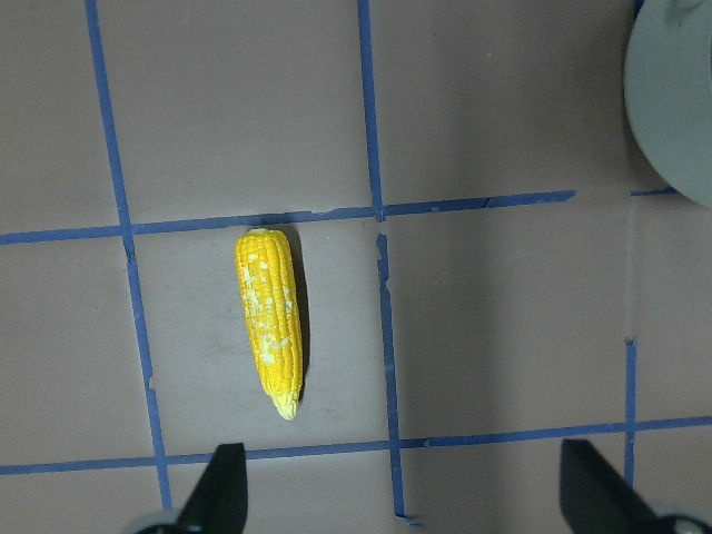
**Question:** What depth does the camera see the spot at pixel (120, 461) at, in millimeters?
**Answer:** approximately 523 millimeters

**Question:** From the spot at pixel (329, 407), how far is the spot at pixel (120, 461), in millimeters?
**Answer:** approximately 219 millimeters

**Question:** How far away does the spot at pixel (329, 407) sit from the point where this was shot, in millimeters?
**Answer:** approximately 513 millimeters

**Question:** Which has more distance from the camera: the spot at pixel (635, 95) or the spot at pixel (597, 413)?
**Answer:** the spot at pixel (597, 413)

